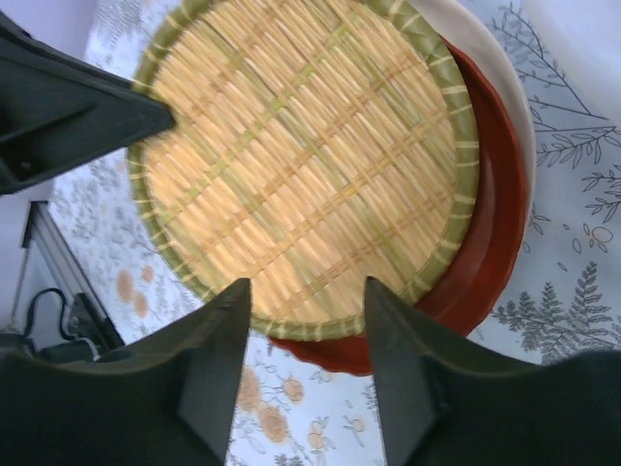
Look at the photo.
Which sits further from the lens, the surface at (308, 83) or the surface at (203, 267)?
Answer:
The surface at (203, 267).
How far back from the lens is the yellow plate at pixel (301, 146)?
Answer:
About 7.4 inches.
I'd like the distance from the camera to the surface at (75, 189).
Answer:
About 21.0 inches.
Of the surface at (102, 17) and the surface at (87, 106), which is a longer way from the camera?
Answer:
The surface at (102, 17).
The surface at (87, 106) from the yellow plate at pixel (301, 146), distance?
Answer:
About 4.1 inches.
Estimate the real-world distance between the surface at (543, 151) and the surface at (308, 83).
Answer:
About 4.8 inches.
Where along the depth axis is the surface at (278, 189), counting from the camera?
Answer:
About 7.8 inches.
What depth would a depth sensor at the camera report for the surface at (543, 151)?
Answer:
About 7.5 inches.
